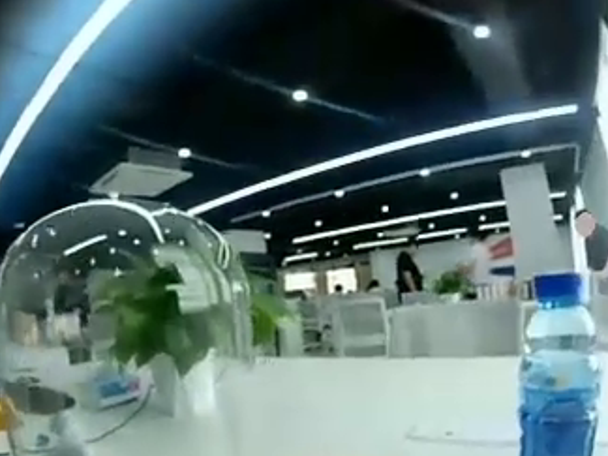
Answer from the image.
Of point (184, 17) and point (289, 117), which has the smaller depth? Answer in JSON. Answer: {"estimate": "point (184, 17)"}
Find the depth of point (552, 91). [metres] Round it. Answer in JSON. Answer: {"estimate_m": 3.3}
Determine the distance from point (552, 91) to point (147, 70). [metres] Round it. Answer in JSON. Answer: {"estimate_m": 3.7}
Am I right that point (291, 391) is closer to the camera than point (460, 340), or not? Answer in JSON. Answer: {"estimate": true}
